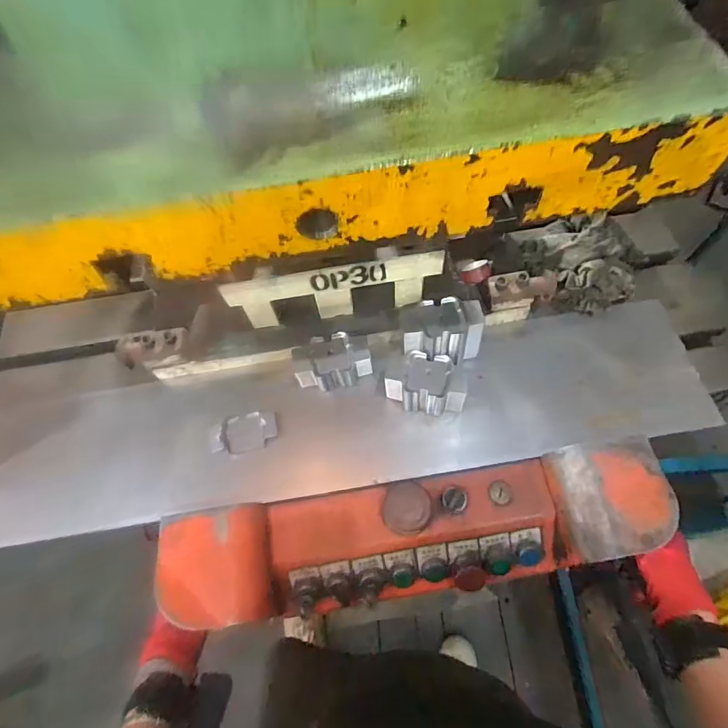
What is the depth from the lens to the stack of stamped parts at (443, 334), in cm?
61.1
